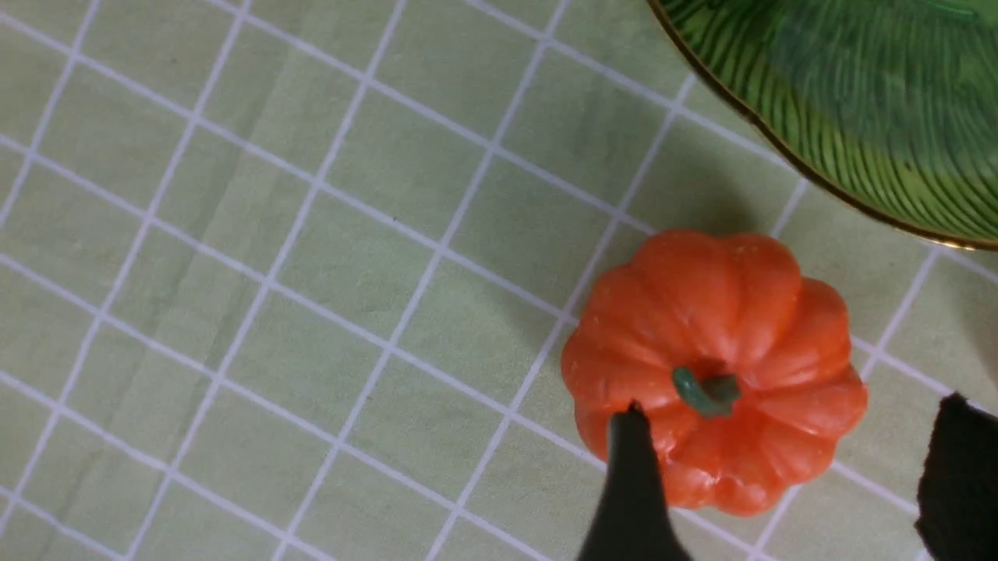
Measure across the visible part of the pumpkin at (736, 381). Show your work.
True size ≈ 8.0 cm
Endpoints: (594, 286), (834, 448)
Size in the image = sqrt((834 - 594)^2 + (448 - 286)^2) = 290 px
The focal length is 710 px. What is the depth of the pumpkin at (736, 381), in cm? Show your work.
Depth = focal length * true size / size in the image = 710 * 8.0 / 290 = 19.6 cm
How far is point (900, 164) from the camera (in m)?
0.224
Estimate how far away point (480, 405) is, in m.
0.252
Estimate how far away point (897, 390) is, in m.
0.243
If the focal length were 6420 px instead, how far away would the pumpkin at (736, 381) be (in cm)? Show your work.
Depth = focal length * true size / size in the image = 6420 * 8.0 / 290 = 177.1 cm
